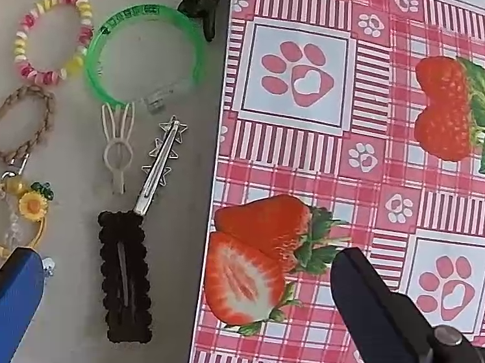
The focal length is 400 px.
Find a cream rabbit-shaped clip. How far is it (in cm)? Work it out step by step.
Pixel: (118, 150)
Opposite edges: (117, 104), (120, 193)
Size in pixels = √((120 − 117)² + (193 − 104)²) = 89 px
Physical size ≈ 5.6 cm
Distance = focal length × physical size ÷ size in pixels = 400 × 5.6 ÷ 89 = 25.2 cm
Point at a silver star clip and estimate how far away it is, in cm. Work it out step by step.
Pixel: (159, 166)
Opposite edges: (138, 214), (178, 121)
Size in pixels = √((178 − 138)² + (214 − 121)²) = 101 px
Physical size ≈ 6.0 cm
Distance = focal length × physical size ÷ size in pixels = 400 × 6.0 ÷ 101 = 23.8 cm
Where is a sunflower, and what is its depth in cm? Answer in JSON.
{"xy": [31, 205], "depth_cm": 23.3}
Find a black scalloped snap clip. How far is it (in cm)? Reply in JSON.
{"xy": [125, 277], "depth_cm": 22.7}
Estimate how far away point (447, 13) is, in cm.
24.3
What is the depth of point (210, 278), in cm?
23.0
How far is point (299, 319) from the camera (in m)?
0.219
